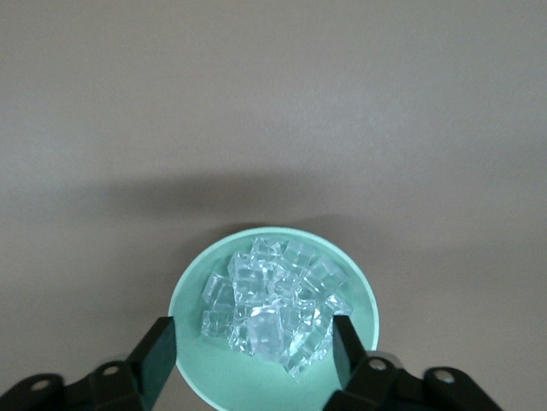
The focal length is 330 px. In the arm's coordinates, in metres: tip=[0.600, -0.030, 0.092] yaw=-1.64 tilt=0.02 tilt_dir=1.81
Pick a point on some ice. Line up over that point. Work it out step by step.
Ice: at (274, 312)
Spot straight below the gripper: (261, 280)
Gap right in the picture ≈ 0.009 m
Gap up in the picture ≈ -0.026 m
Picture right, in the arm's axes = (cos(yaw), sin(yaw)) = (cos(-1.64), sin(-1.64)) = (-0.069, -0.998)
Picture up, in the arm's axes = (-sin(yaw), cos(yaw)) = (0.998, -0.069)
Move = gap right × picture right + gap up × picture up = 0.009 × (-0.069, -0.998) + (-0.026) × (0.998, -0.069) = (-0.027, -0.007) m
New position = tip + move = (0.600, -0.030) + (-0.027, -0.007) = (0.573, -0.037) m
Length of the move = √((-0.027)² + (-0.007)²) = 0.028 m
Lined up already (within 0.02 m)? 0.028 ≥ 0.02, so no
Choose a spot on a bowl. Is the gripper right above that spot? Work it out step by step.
Bowl: at (256, 385)
Spot straight below the gripper: (261, 280)
Gap right in the picture ≈ -0.004 m
Gap up in the picture ≈ -0.080 m
Picture right, in the arm's axes = (cos(yaw), sin(yaw)) = (cos(-1.64), sin(-1.64)) = (-0.069, -0.998)
Picture up, in the arm's axes = (-sin(yaw), cos(yaw)) = (0.998, -0.069)
Move = gap right × picture right + gap up × picture up = -0.004 × (-0.069, -0.998) + (-0.080) × (0.998, -0.069) = (-0.080, 0.010) m
New position = tip + move = (0.600, -0.030) + (-0.080, 0.010) = (0.520, -0.020) m
Length of the move = √((-0.080)² + 0.010²) = 0.081 m
Lined up (within 0.02 m)? 0.081 ≥ 0.02, so no
